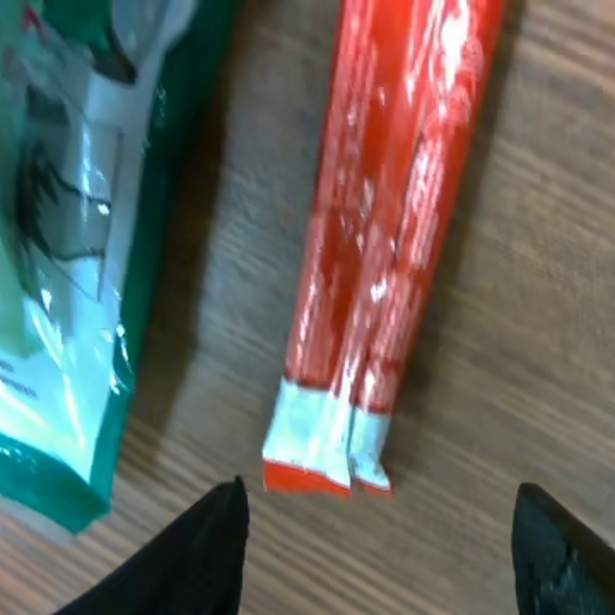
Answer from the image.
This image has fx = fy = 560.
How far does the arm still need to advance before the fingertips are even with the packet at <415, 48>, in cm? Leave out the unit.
3.5
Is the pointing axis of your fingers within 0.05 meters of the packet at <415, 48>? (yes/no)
No
